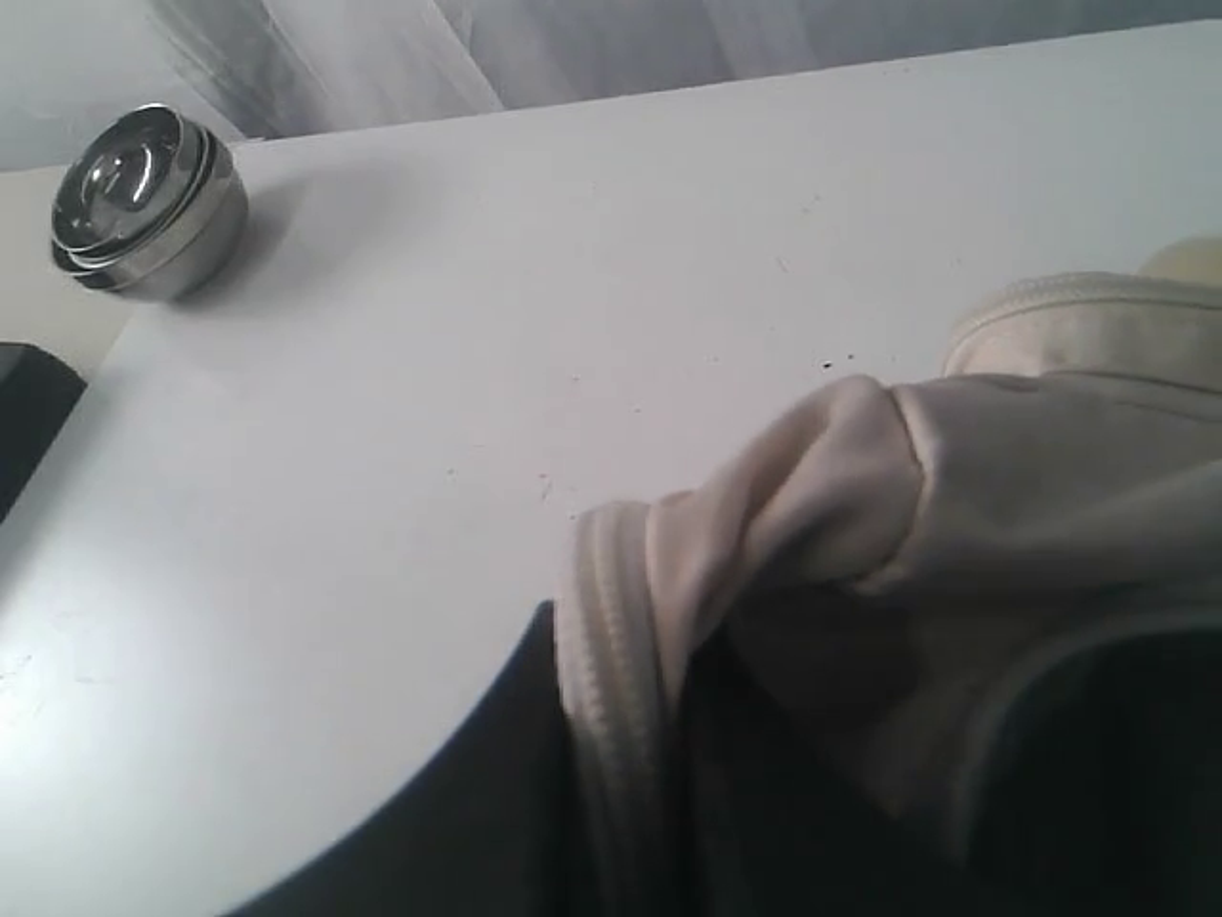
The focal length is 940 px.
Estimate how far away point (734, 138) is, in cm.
59.3
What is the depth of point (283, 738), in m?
0.45
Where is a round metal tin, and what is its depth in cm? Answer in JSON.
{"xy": [144, 199], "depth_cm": 67.5}
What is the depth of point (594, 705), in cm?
8.9
